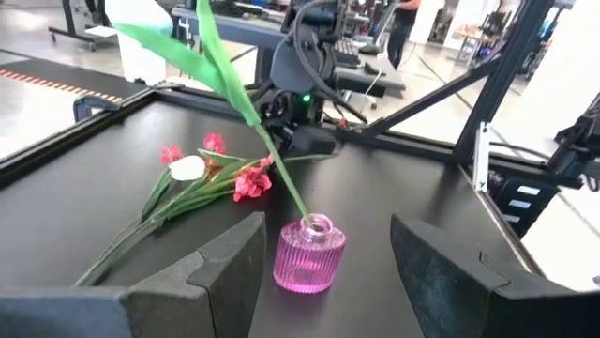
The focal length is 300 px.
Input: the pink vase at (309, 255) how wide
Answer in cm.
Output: Just about 6.7 centimetres.
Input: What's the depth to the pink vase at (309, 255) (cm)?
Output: It's roughly 30.3 centimetres from the lens.
